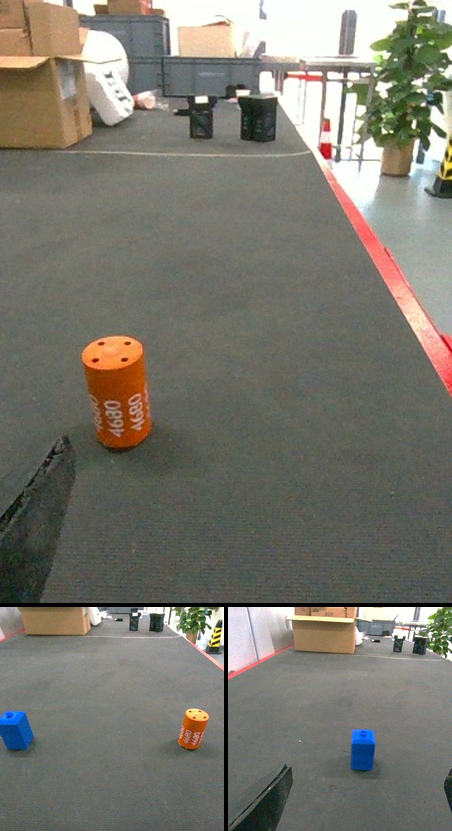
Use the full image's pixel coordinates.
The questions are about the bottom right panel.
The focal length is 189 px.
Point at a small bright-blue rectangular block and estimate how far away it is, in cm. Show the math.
Location: (362, 749)
Edges: (362, 770), (364, 729)
Size in pixels = √((364 − 362)² + (770 − 729)²) = 41 px
True size ≈ 8.3 cm
Depth = focal length × true size / size in pixels = 189 × 8.3 / 41 = 38.3 cm
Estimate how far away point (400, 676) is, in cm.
98.3
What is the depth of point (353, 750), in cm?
35.7
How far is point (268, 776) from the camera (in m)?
0.09
